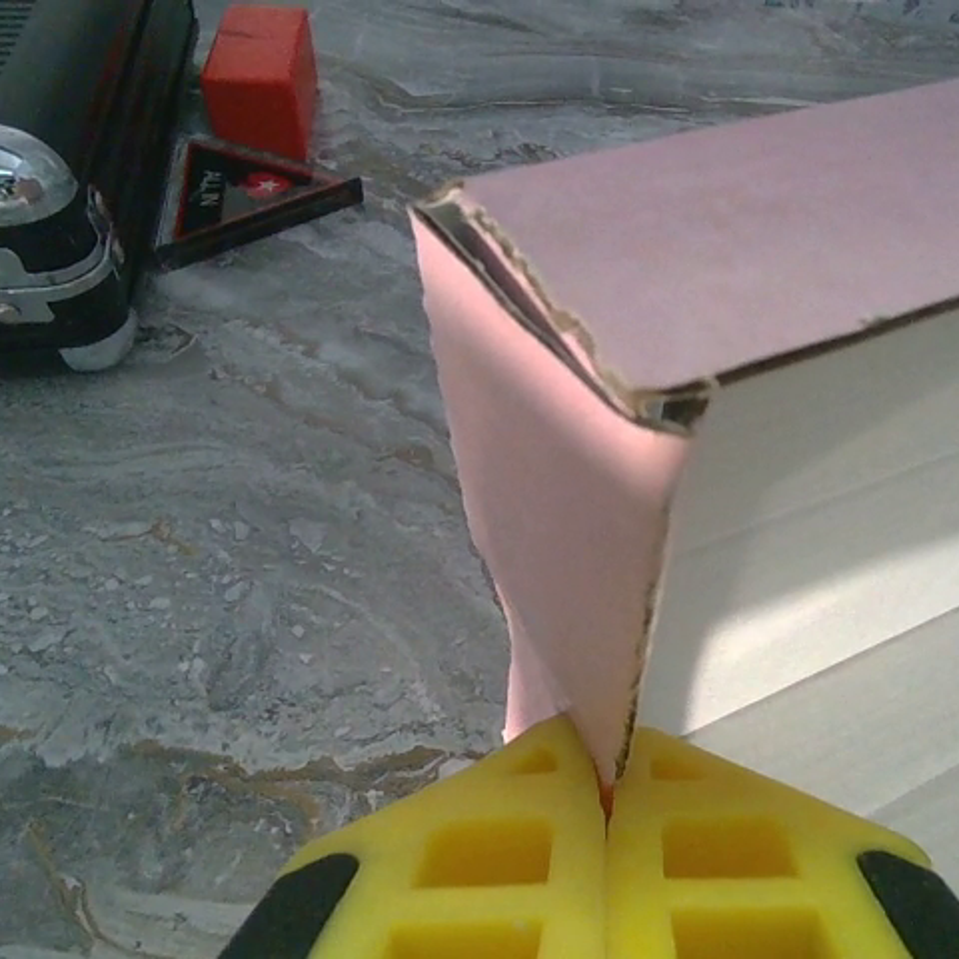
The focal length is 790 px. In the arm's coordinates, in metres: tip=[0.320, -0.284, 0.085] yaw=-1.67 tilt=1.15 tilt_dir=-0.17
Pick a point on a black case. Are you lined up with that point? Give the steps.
Black case: at (60, 88)
Where the gripper would land, going straight down: (604, 775)
Offset right in the picture ≈ -0.129 m
Offset up in the picture ≈ 0.156 m
Picture right, in the arm's axes = (cos(yaw), sin(yaw)) = (cos(-1.67), sin(-1.67)) = (-0.099, -0.995)
Picture up, in the arm's axes = (-sin(yaw), cos(yaw)) = (0.995, -0.099)
Move = offset right × picture right + offset up × picture up = -0.129 × (-0.099, -0.995) + 0.156 × (0.995, -0.099) = (0.168, 0.113) m
Goal = tip + move = (0.320, -0.284) + (0.168, 0.113) = (0.488, -0.171) m
Distance to move = √(0.168² + 0.113²) = 0.202 m
Lined up (within 0.02 m)? 0.202 ≥ 0.02, so no
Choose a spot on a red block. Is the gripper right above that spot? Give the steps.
Red block: at (260, 64)
Where the gripper would land, going straight down: (604, 775)
Offset right in the picture ≈ -0.113 m
Offset up in the picture ≈ 0.247 m
Picture right, in the arm's axes = (cos(yaw), sin(yaw)) = (cos(-1.67), sin(-1.67)) = (-0.099, -0.995)
Picture up, in the arm's axes = (-sin(yaw), cos(yaw)) = (0.995, -0.099)
Move = offset right × picture right + offset up × picture up = -0.113 × (-0.099, -0.995) + 0.247 × (0.995, -0.099) = (0.257, 0.088) m
Goal = tip + move = (0.320, -0.284) + (0.257, 0.088) = (0.577, -0.196) m
Distance to move = √(0.257² + 0.088²) = 0.272 m
Lined up (within 0.02 m)? 0.272 ≥ 0.02, so no
